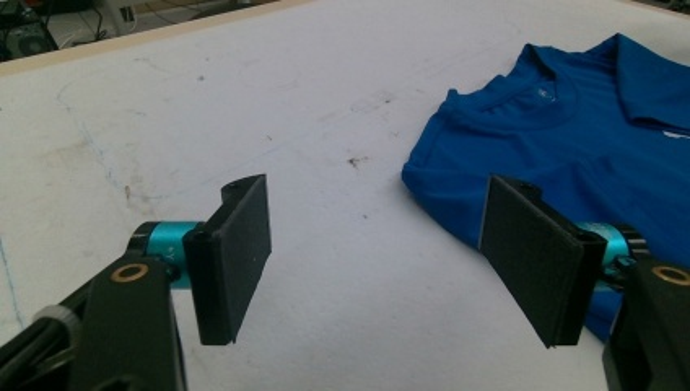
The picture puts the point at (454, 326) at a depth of 5.8 inches.
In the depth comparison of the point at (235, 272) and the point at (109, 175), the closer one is the point at (235, 272).
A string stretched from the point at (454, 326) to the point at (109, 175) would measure 7.9 inches.
